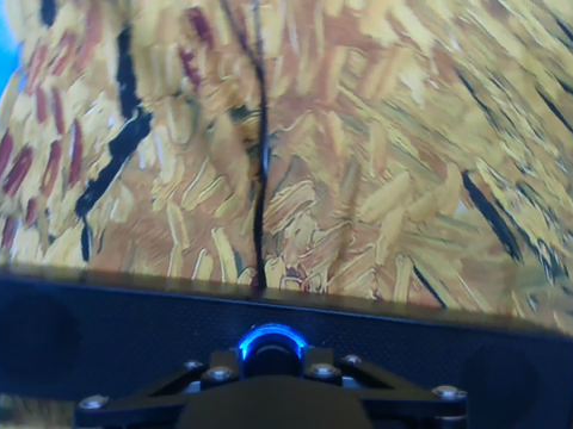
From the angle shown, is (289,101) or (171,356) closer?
(171,356)

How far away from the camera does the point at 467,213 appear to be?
0.323m

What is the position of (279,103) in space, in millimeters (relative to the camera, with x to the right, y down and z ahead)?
(-4, -65, 314)

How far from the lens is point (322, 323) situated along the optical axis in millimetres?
262

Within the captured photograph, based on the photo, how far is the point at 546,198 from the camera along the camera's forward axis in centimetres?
32.7

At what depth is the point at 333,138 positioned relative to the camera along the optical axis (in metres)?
0.317

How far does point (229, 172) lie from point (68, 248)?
0.101 metres

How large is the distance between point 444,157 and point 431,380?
0.425ft

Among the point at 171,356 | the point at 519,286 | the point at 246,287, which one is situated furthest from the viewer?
the point at 519,286

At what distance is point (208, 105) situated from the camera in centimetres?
30.8

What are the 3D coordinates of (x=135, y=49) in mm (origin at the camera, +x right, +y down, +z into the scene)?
(-86, -94, 305)

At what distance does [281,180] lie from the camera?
1.033 ft

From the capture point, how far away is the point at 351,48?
317 mm

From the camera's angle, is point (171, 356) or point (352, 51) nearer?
point (171, 356)

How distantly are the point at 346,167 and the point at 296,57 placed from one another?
0.071 metres

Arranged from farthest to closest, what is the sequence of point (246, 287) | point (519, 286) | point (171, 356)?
point (519, 286), point (246, 287), point (171, 356)

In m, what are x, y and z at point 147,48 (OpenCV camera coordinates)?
(-0.079, -0.094, 0.305)

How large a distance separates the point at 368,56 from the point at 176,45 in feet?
0.366

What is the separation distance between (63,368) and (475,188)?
0.244m

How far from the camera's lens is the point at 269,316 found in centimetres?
26.0

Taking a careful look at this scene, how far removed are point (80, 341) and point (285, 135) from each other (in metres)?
0.156

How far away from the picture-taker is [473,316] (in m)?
0.293
